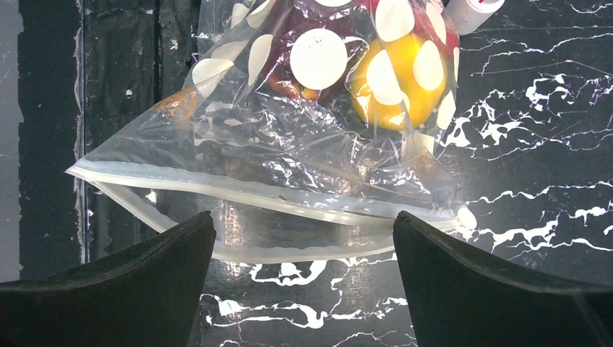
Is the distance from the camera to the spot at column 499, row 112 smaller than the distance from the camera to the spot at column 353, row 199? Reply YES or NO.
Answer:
NO
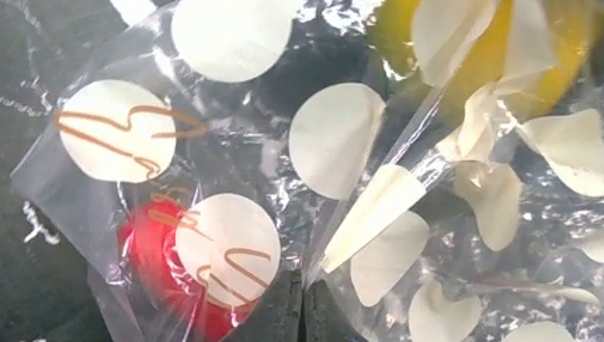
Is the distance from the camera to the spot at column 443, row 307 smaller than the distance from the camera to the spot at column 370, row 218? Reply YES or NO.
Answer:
NO
